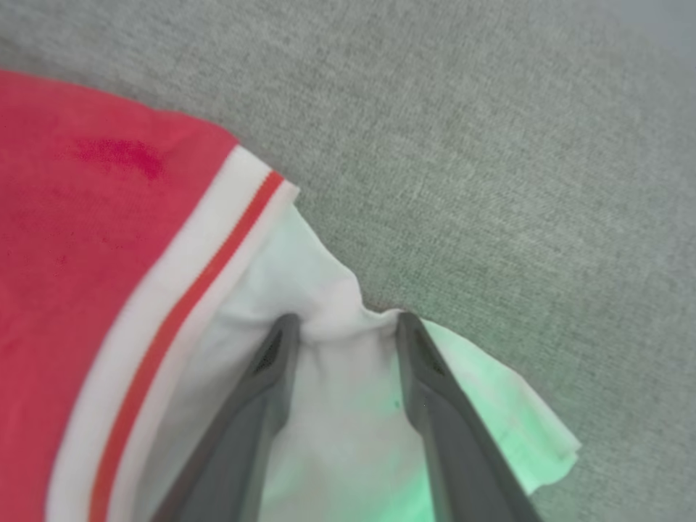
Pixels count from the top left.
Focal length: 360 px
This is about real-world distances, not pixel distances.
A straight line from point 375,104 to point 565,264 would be 86 millimetres long.
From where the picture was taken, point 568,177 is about 128 millimetres away.
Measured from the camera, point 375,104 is 113 millimetres away.
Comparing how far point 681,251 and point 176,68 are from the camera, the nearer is point 176,68.
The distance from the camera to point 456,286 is 118 millimetres.
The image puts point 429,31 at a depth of 118 millimetres.
